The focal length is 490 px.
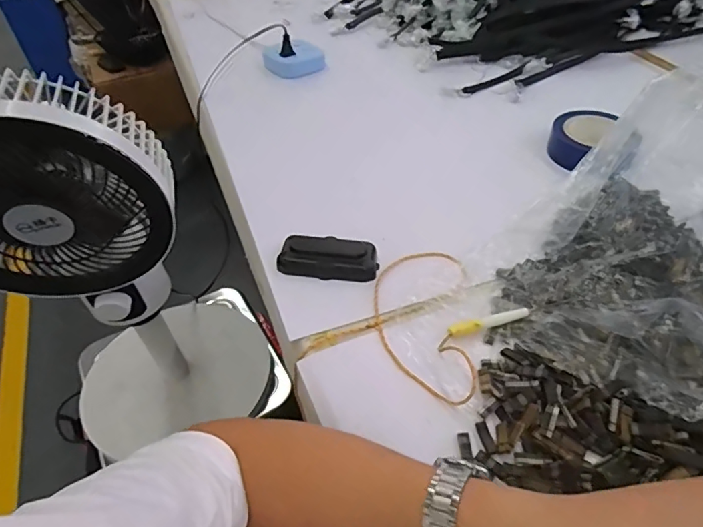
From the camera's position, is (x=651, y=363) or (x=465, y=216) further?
(x=465, y=216)

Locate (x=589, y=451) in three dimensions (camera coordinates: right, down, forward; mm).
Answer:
(196, 154, 394)

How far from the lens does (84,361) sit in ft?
2.725

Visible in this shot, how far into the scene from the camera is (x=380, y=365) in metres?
0.461

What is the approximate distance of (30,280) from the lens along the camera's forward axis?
51.1 cm

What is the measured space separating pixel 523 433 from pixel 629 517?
149 millimetres

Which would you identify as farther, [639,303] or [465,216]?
[465,216]

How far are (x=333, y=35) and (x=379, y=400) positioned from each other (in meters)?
0.868

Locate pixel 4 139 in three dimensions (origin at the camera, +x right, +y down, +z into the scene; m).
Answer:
(-0.273, -0.098, 0.402)

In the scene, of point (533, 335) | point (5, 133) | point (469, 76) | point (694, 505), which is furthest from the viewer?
point (469, 76)

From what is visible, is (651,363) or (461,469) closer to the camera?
(461,469)

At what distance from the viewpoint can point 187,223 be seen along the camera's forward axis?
2.089 meters

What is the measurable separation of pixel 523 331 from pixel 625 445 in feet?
0.430

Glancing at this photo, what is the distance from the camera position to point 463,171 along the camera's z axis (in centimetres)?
86.1

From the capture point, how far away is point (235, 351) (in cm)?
81.0

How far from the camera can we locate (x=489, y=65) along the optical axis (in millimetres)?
918

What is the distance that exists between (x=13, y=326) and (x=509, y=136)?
1.403 metres

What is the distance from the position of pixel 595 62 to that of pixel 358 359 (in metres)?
0.756

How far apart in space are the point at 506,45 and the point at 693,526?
2.947 ft

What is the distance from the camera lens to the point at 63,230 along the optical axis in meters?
0.457

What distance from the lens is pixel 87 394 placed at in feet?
2.568

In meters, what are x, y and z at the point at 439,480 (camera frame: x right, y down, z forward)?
(0.056, 0.136, 0.305)

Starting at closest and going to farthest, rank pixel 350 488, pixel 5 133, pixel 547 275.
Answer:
pixel 350 488 → pixel 5 133 → pixel 547 275
